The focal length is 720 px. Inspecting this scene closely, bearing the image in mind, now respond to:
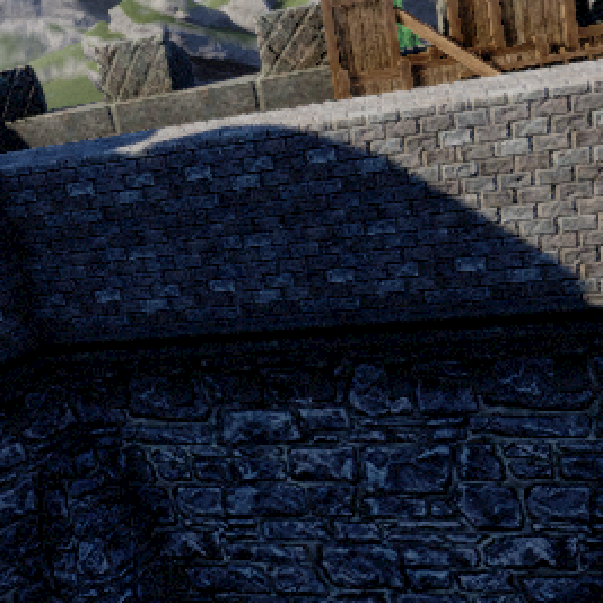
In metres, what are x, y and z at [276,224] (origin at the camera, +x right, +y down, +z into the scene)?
(-0.33, -0.95, 8.71)

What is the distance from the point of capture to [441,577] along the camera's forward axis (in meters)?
11.4

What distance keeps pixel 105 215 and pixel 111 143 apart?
0.95 metres

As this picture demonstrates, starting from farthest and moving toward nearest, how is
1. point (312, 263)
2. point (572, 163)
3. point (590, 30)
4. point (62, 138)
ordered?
1. point (62, 138)
2. point (590, 30)
3. point (312, 263)
4. point (572, 163)

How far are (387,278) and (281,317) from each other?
141cm

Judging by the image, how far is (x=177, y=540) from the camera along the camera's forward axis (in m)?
11.8

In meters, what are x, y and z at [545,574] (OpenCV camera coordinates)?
(3.20, 3.60, 11.10)

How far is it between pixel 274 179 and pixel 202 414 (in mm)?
3925

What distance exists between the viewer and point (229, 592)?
12.1 meters

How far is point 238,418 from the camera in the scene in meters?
10.6

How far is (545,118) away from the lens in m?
7.85

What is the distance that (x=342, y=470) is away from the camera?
10.8 metres

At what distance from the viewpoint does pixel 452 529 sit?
1097cm

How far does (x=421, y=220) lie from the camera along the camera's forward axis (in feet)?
27.9

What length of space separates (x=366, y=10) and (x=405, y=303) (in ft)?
16.7

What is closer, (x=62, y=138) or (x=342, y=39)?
(x=342, y=39)

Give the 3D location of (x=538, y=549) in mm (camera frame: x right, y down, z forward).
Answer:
(3079, 3239, 10935)

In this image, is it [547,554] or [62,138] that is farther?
[62,138]

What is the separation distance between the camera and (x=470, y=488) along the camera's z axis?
10.6 m

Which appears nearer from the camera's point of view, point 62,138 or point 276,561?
point 276,561

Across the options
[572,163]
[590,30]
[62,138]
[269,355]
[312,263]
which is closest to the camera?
[572,163]

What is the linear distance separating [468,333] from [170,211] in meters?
3.87

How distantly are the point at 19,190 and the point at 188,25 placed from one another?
58842 millimetres
